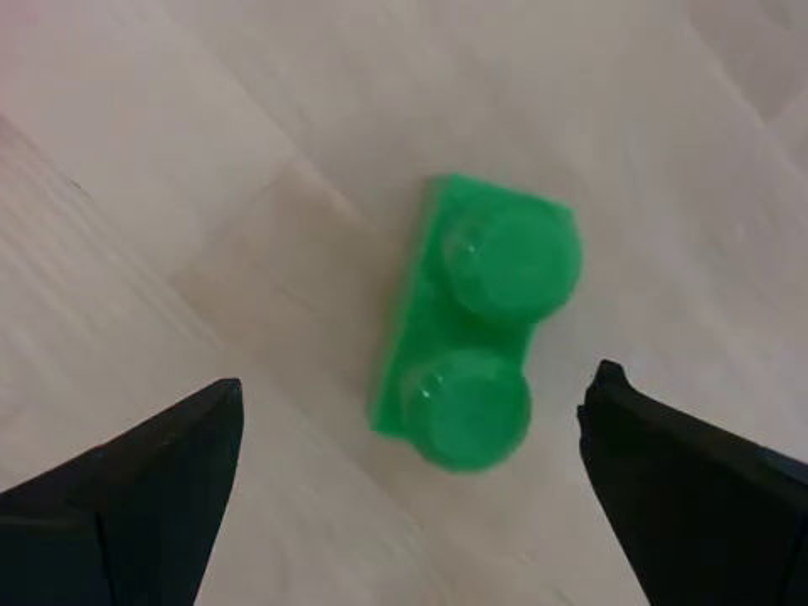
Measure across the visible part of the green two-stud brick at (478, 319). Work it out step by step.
True size ≈ 5.8 cm
Endpoints: (438, 465), (514, 191)
Size in the image = √((514 - 438)² + (465 - 191)²) = 284 px
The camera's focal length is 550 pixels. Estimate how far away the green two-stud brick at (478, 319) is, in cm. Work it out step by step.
Distance from the camera = focal length · true size / size in the image = 550 · 5.8 / 284 = 11.2 cm
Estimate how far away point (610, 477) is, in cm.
9.2
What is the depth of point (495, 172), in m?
0.139
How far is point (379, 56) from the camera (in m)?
0.133
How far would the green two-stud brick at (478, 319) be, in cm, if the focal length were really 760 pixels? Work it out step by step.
Distance from the camera = focal length · true size / size in the image = 760 · 5.8 / 284 = 15.5 cm
